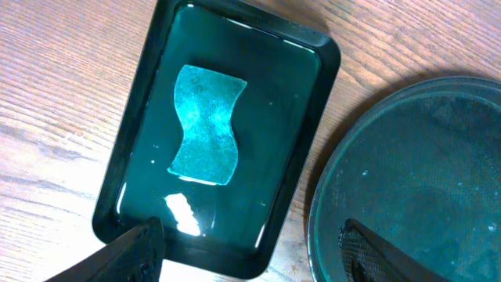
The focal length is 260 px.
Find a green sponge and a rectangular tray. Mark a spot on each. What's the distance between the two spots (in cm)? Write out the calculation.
Green sponge: pixel (207, 90), depth ≈ 25.5 cm
Rectangular tray: pixel (220, 35), depth ≈ 27.9 cm
Gap in the image plane ≈ 6.6 cm
Depth gap = 27.9 - 25.5 = 2.4 cm
Total distance = sqrt(gap in the image plane^2 + depth gap^2) = sqrt(6.6^2 + 2.4^2) = 7.0 cm
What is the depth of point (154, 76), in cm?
27.4
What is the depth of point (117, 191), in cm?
27.7
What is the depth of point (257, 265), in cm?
28.5
